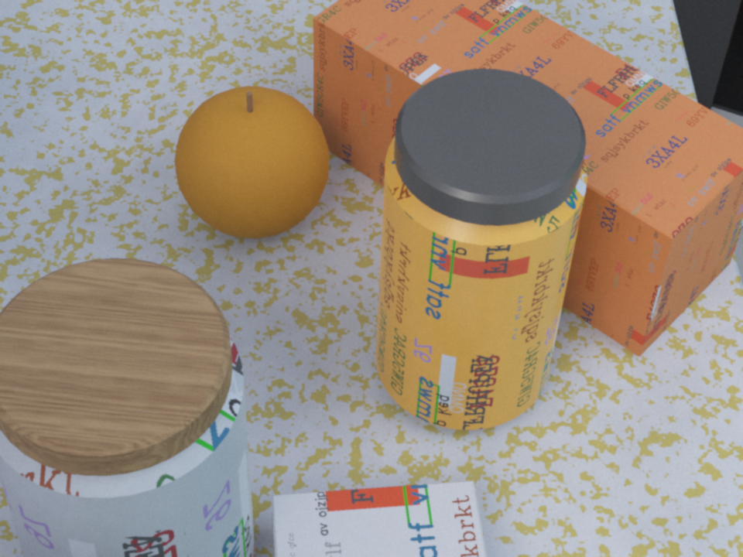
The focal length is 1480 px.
Operator: distance from camera to the spot at (684, 150) (cm)? Roughly is fine. Format: JSON
Robot: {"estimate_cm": 60}
Operator: distance from camera to the jar at pixel (123, 416) (cm)? Roughly is fine. Format: JSON
Robot: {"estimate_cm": 45}
Operator: Can you tell if the box at pixel (634, 150) is closer to the camera than the spot at (10, 139)? Format: JSON
Robot: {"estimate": true}
Operator: Depth comparison between the spot at (226, 476) and the spot at (97, 253): which is farther? Format: JSON
Robot: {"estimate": "spot at (97, 253)"}
Operator: which one closer to camera, the spot at (59, 282) or the spot at (619, 484)? Format: JSON
Robot: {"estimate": "spot at (59, 282)"}
Operator: If I drew a straight line from the box at pixel (634, 150) to the jar at pixel (123, 416), how long would it be (cm)? Roughly is fine. Format: JSON
Robot: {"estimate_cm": 26}
